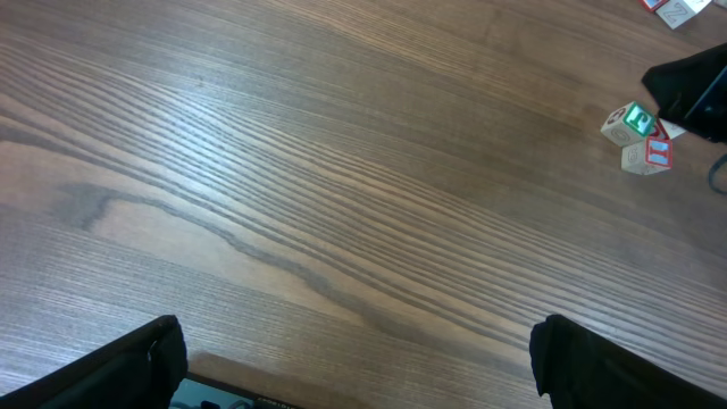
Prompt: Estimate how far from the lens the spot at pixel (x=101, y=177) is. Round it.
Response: 33 cm

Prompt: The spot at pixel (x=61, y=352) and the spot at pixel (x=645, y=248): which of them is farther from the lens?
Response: The spot at pixel (x=645, y=248)

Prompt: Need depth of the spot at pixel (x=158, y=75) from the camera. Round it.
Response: 35 cm

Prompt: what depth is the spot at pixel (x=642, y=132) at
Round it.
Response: 37 cm

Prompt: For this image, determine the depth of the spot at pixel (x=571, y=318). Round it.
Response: 35 cm

